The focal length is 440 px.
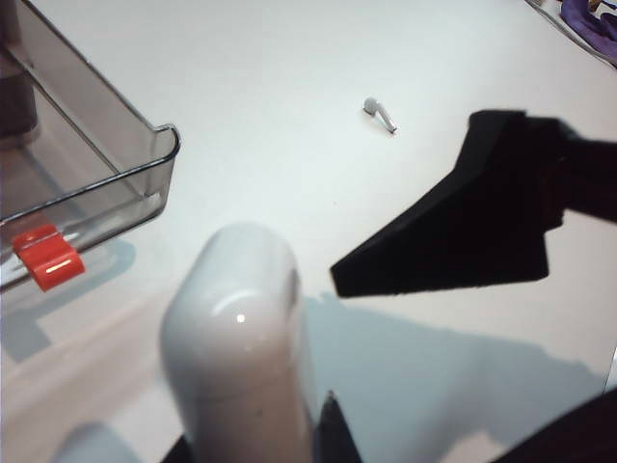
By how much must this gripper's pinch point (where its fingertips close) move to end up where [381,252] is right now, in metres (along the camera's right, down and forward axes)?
(0.028, -0.032, 0.035)

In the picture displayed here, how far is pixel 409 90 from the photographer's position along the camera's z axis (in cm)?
49.2

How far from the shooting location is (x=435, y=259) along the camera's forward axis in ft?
0.446

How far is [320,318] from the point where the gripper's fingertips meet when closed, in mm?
173

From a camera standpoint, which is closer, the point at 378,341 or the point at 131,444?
the point at 131,444

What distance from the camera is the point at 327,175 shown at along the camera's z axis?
1.160 feet

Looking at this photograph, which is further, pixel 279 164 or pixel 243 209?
pixel 279 164

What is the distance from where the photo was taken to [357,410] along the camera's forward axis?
9.41 inches

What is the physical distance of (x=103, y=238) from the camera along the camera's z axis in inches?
7.45

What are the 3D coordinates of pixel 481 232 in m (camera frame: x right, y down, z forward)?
(0.052, 0.000, 0.139)

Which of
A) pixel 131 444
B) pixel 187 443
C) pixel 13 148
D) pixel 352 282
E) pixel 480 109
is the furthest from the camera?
pixel 480 109

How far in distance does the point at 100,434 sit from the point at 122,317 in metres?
0.057

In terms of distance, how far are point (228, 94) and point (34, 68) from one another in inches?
6.31

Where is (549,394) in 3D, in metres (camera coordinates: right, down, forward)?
(0.154, 0.107, 0.292)

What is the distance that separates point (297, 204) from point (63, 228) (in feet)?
0.585

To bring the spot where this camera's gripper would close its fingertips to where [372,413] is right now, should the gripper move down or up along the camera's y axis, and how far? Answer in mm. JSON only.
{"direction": "down", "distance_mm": 61}

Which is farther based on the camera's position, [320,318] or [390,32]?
[390,32]

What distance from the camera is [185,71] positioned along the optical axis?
37.2 centimetres

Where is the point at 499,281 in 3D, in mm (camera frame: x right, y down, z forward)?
(61, 16, 146)

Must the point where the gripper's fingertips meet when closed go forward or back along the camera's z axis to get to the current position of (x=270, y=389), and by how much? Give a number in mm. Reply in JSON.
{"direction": "back", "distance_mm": 30}

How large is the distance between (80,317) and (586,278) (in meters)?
0.392

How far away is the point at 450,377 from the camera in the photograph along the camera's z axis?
27.3 centimetres

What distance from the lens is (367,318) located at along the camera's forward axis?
279mm

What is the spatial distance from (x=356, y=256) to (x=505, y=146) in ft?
0.196

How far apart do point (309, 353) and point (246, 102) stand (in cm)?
22.9

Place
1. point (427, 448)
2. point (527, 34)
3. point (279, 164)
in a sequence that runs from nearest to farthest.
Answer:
point (427, 448) → point (279, 164) → point (527, 34)

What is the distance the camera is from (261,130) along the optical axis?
0.359m
